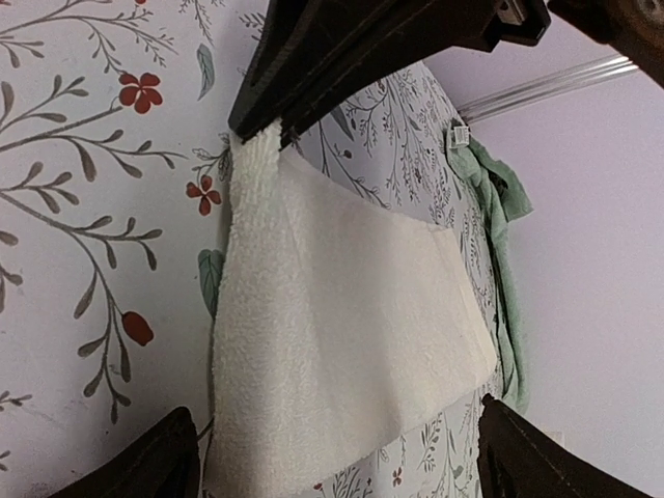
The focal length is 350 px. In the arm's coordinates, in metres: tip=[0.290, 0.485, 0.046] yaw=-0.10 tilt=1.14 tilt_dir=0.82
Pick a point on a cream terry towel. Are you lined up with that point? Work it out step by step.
Cream terry towel: at (351, 332)
Where the gripper would land if it went straight down: (276, 420)
Offset right in the image ≈ 0.055 m
Offset up in the image ≈ 0.038 m
Image right, in the arm's axes = (cos(yaw), sin(yaw)) = (cos(-0.10), sin(-0.10)) = (0.995, -0.100)
Image up, in the arm's axes = (-sin(yaw), cos(yaw)) = (0.100, 0.995)
Move = offset right · image right + offset up · image up = 0.055 · (0.995, -0.100) + 0.038 · (0.100, 0.995) = (0.059, 0.032) m
Target = tip + move = (0.290, 0.485) + (0.059, 0.032) = (0.349, 0.517) m
Distance to move = √(0.059² + 0.032²) = 0.067 m
Lined up (within 0.02 m)? 0.067 ≥ 0.02, so no
